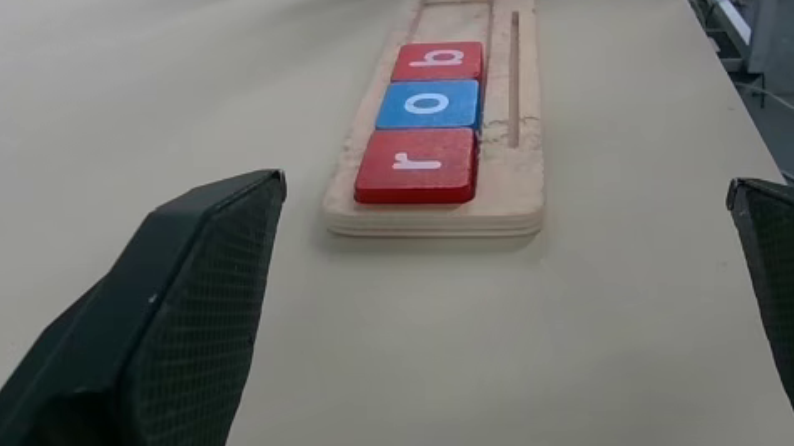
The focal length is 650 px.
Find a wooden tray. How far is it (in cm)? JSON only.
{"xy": [506, 206], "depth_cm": 16.5}
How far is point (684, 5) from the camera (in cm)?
28.3
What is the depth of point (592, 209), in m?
0.173
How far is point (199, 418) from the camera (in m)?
0.069
